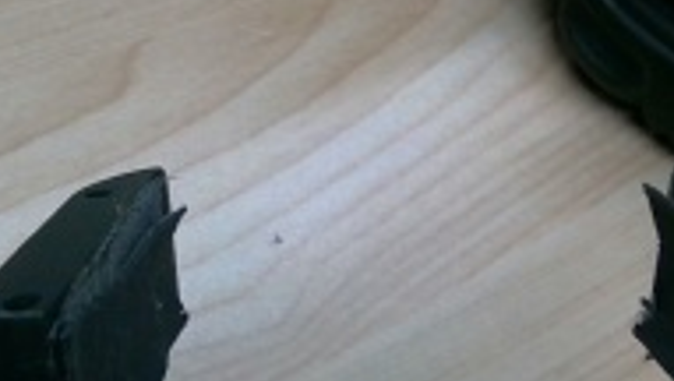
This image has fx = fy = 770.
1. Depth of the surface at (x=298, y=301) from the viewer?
13.8 centimetres
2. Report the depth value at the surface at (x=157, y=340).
9.5 centimetres
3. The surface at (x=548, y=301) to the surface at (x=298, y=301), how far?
4.8 centimetres
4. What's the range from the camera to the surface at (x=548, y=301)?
14.4 centimetres
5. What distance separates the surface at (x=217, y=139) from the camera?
15.8 centimetres
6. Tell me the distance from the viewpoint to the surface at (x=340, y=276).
14.2 centimetres
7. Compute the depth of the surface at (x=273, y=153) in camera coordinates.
15.7 centimetres
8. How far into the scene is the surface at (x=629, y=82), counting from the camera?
16.3 centimetres
